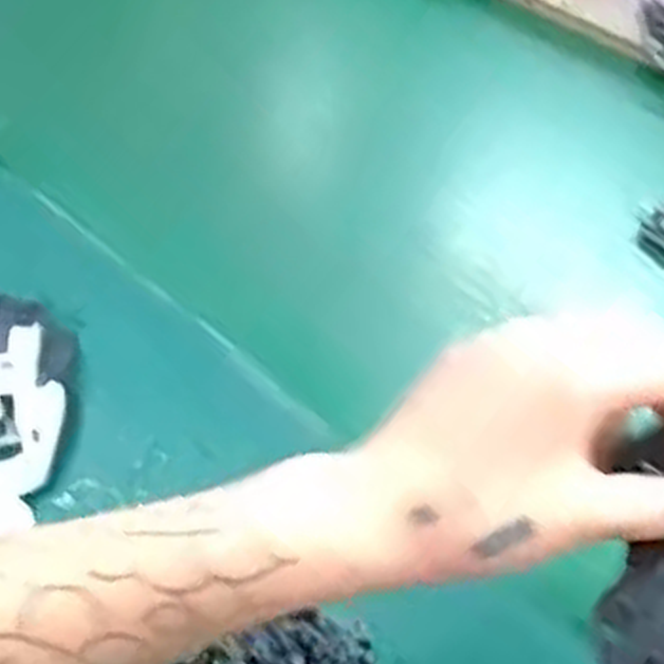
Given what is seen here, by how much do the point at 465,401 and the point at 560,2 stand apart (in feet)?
1.84

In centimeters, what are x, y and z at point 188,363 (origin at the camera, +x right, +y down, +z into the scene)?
(-10.0, 2.1, 83.0)

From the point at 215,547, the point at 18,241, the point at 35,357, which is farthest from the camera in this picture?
the point at 18,241

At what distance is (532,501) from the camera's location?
0.36 meters

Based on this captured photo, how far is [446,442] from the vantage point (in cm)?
37.5

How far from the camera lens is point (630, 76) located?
2.857ft

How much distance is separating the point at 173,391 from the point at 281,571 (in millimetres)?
483

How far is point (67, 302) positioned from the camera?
77.7cm

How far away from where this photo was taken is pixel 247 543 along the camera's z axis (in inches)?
14.07

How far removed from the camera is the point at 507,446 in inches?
14.28

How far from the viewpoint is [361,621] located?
0.49 metres

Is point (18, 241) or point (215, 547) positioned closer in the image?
point (215, 547)

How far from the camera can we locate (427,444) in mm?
377

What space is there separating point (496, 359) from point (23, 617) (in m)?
0.16

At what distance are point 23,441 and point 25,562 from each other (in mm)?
187

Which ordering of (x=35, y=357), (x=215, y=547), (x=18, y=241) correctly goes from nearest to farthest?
(x=215, y=547) < (x=35, y=357) < (x=18, y=241)

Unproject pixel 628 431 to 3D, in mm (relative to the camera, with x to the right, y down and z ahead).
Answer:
(104, 35, 412)

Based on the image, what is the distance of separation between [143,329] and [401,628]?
1.243ft

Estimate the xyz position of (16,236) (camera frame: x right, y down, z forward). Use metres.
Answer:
(-0.198, -0.060, 0.745)

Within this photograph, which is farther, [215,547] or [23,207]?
[23,207]

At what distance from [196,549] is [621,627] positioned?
5.65 inches

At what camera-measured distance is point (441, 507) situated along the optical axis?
1.191 ft

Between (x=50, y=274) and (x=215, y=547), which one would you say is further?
(x=50, y=274)
